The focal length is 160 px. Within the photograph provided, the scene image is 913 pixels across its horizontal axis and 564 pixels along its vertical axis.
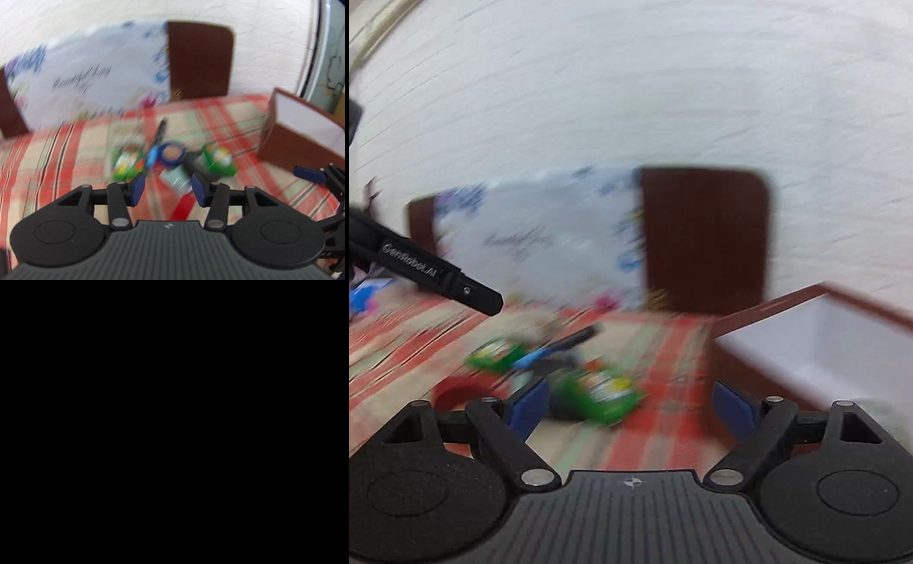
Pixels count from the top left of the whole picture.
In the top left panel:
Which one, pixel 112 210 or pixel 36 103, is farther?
pixel 36 103

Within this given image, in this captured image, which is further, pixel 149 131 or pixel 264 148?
pixel 149 131

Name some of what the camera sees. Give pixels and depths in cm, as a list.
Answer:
- floral card (86, 73): 33.2 cm
- round blue compact (172, 154): 29.3 cm
- open brown box (302, 137): 20.7 cm

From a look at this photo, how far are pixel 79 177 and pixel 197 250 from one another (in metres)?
0.284

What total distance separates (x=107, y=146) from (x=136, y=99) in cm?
15.9

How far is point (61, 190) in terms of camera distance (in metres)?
0.244

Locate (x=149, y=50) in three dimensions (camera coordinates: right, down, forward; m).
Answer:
(-0.043, -0.212, 0.343)

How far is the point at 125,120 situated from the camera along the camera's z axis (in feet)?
1.269

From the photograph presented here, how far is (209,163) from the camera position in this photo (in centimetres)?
25.3

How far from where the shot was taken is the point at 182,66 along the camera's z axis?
390 mm

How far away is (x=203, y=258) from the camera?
0.140ft

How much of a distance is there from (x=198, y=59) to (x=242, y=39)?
0.174 metres

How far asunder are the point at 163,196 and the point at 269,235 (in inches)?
8.34

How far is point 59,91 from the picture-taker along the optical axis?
0.335 metres

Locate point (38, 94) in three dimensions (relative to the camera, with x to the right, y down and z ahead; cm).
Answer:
(-34.3, -11.9, 31.6)

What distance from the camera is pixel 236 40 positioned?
383mm

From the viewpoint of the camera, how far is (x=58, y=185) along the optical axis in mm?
250

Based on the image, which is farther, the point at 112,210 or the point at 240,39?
the point at 240,39
